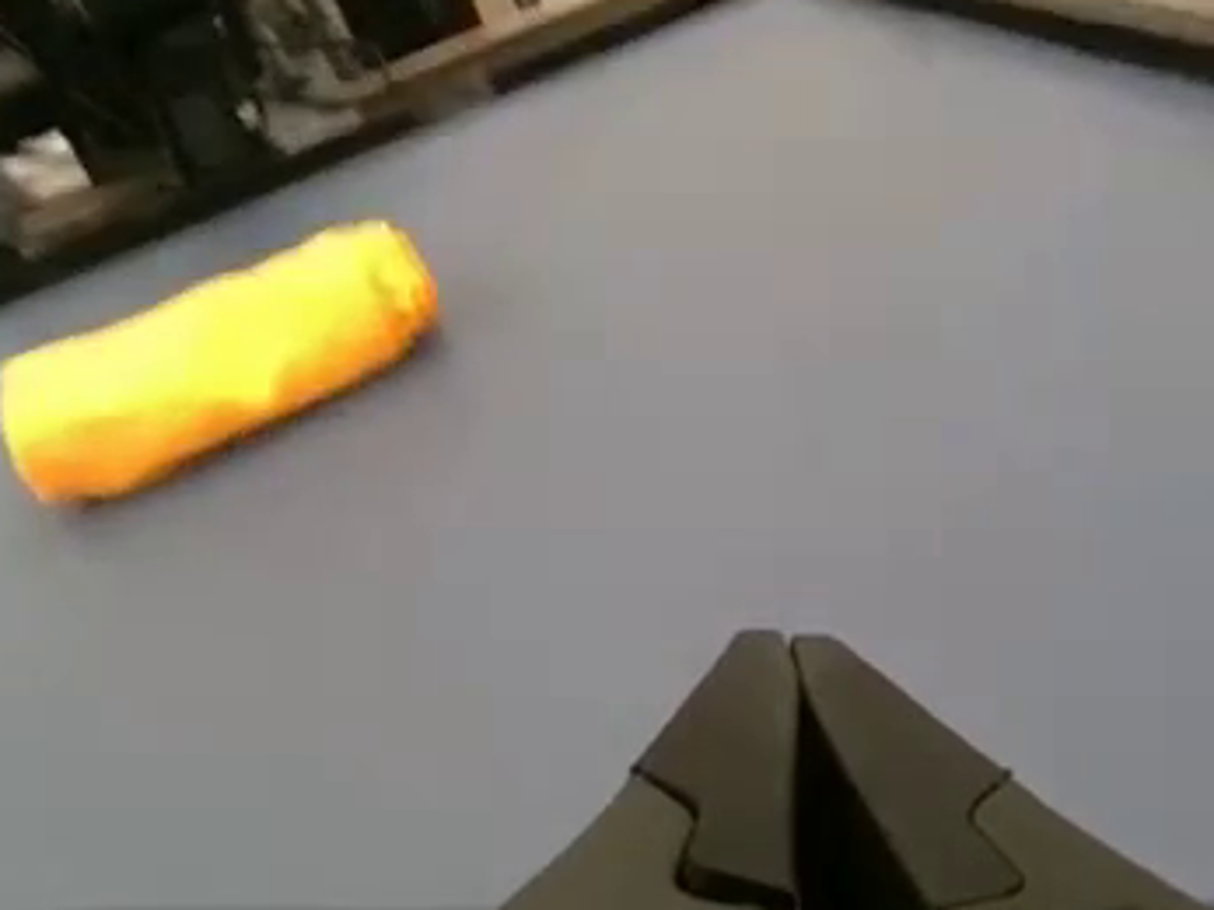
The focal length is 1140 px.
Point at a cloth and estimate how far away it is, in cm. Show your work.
Position in the image: (127, 397)
Edge pixels: (7, 450), (432, 278)
Size in the image = sqrt((432 - 7)^2 + (450 - 278)^2) = 458 px
Physical size: about 16.4 cm
Depth = focal length * physical size / size in the image = 1140 * 16.4 / 458 = 40.8 cm
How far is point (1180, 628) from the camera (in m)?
0.222
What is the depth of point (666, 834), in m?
0.067
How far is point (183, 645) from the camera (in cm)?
31.9
